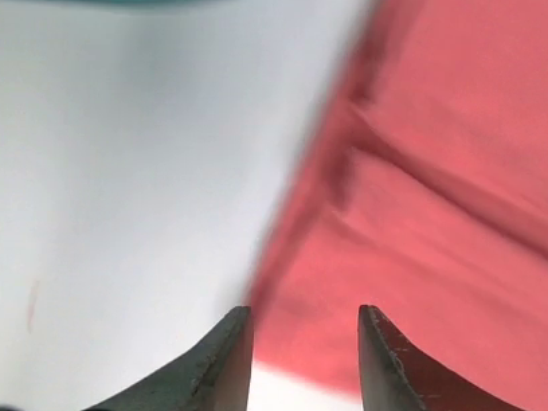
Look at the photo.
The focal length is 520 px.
Say whether the arm needs to shift left or right to align with the red cloth at pixel (520,187). Use a full sentence.
Answer: To reach the red cloth at pixel (520,187), the hand has to go right.
If I'm looking through this camera, how far away is the red cloth at pixel (520,187)? Use a full sentence.
Answer: The camera is separated from the red cloth at pixel (520,187) by 22.6 cm.
